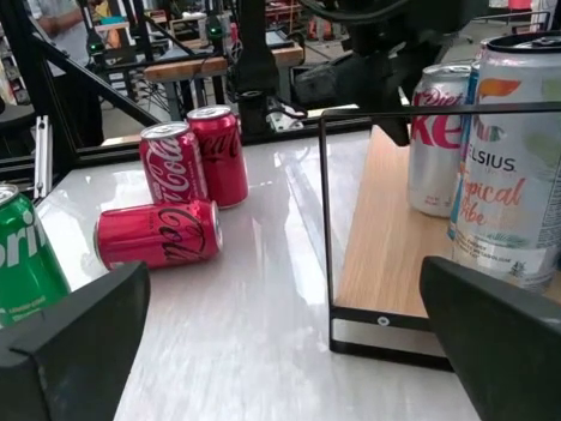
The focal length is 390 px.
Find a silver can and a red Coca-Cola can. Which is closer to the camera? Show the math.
Silver can: pixel (530, 149), depth ≈ 19.8 cm
Red Coca-Cola can: pixel (213, 121), depth ≈ 45.4 cm
Depths: 19.8 < 45.4
Closer to the camera: silver can
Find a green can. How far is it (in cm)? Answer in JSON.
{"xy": [0, 241], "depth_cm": 30.9}
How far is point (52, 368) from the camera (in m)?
0.064
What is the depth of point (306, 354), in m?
0.295
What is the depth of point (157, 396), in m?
0.281
